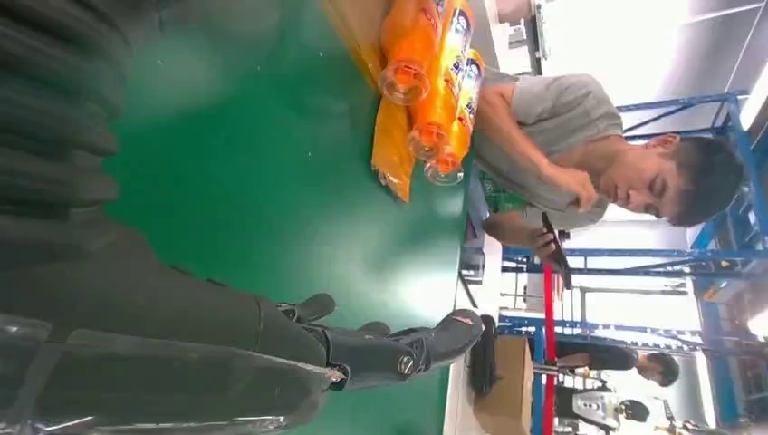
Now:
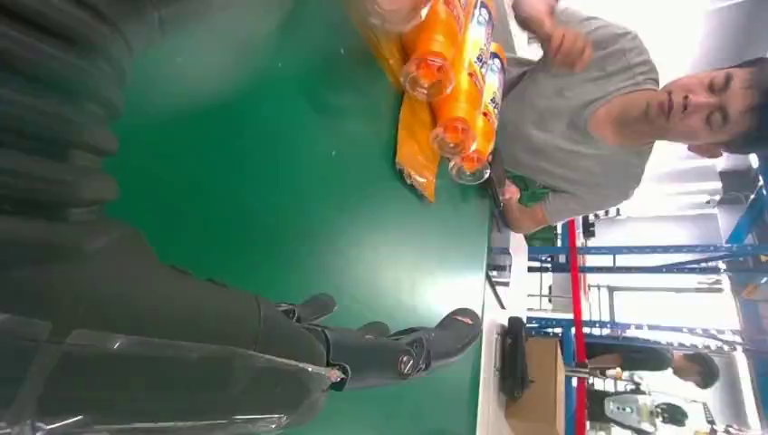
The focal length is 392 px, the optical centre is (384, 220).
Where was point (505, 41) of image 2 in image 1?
[486, 45]
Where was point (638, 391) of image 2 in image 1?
[604, 388]
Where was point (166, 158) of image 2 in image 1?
[144, 157]
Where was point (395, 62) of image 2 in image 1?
[373, 65]
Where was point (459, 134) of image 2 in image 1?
[434, 138]
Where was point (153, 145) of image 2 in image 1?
[132, 144]
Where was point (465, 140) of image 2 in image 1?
[440, 144]
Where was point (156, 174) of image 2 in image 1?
[134, 172]
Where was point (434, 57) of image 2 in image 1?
[410, 64]
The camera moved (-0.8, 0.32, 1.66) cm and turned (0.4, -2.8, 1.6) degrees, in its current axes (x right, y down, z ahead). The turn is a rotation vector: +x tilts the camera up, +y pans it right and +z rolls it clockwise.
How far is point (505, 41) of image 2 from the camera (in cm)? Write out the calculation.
In image 1: (486, 45)
Lens distortion: small
With the camera's turn undone = (486, 45) rotated by (-0.4, 2.8, -1.6) degrees = (501, 43)
Parallax in x = 501 - 505 = -4 px, too small to triangulate
Depth by eye ~ 135.8 cm
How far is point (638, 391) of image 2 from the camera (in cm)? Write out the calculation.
In image 1: (604, 388)
Lens distortion: small
With the camera's turn undone = (604, 388) rotated by (-0.4, 2.8, -1.6) degrees = (636, 390)
Parallax in x = 636 - 638 = -2 px, too small to triangulate
Depth by eye ~ 294.5 cm
